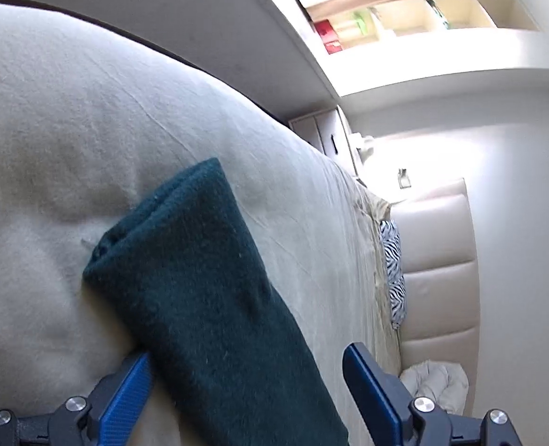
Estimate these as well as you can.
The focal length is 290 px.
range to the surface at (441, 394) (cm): 114.3
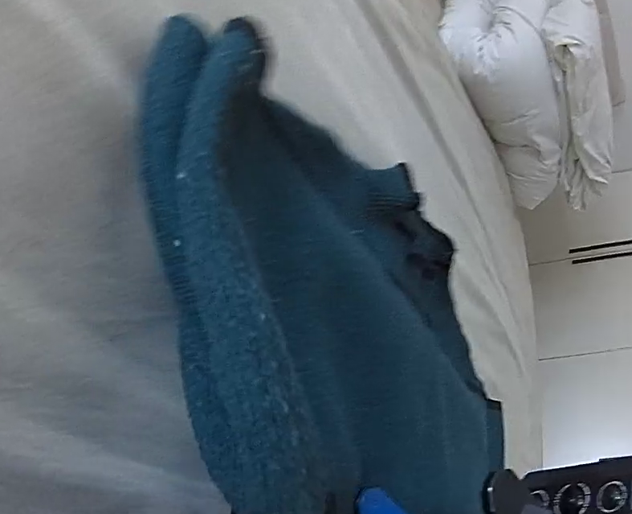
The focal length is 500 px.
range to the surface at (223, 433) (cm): 9.7
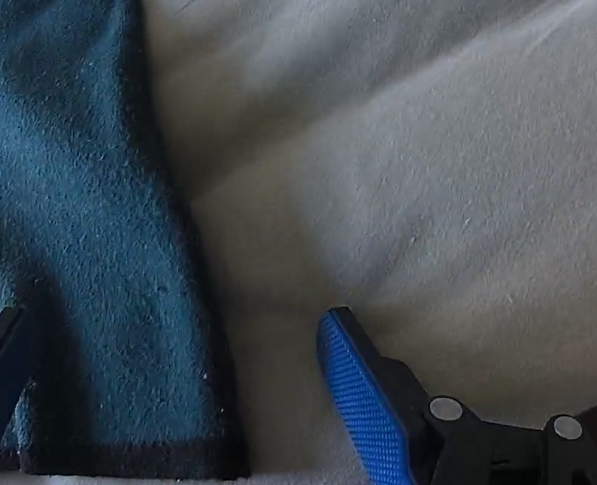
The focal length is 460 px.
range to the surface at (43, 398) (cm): 17.4
